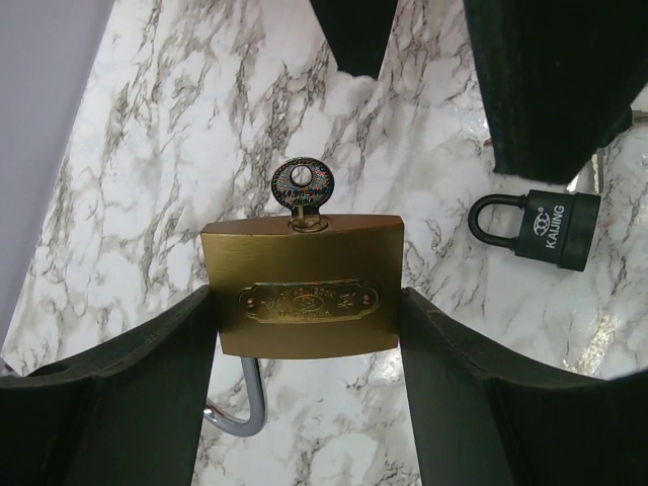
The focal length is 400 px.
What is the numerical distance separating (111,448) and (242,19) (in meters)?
0.47

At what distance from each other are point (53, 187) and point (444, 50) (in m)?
0.53

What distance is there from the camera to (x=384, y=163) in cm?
36.8

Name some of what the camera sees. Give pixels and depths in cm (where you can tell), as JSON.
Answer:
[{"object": "brass padlock", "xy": [302, 287], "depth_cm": 13.0}, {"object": "key", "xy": [302, 188], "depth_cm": 12.6}, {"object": "shackle", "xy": [244, 410]}]

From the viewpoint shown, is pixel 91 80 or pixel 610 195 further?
pixel 91 80

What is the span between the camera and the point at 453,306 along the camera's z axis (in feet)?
1.12

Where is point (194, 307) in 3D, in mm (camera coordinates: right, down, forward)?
(-41, 18, 122)

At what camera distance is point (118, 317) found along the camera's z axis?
0.49 metres

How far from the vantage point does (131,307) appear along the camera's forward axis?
48.3 centimetres

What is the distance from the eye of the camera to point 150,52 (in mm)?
485

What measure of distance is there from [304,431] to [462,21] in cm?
40.8

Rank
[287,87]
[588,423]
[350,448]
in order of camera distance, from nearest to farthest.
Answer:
[588,423], [350,448], [287,87]

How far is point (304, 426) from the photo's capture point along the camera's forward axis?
39.0 cm

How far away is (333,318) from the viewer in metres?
0.14

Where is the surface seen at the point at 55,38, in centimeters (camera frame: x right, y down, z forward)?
(-33.6, -25.8, 48.5)

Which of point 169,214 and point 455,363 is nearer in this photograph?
point 455,363

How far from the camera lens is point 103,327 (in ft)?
1.64

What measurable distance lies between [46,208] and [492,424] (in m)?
0.65
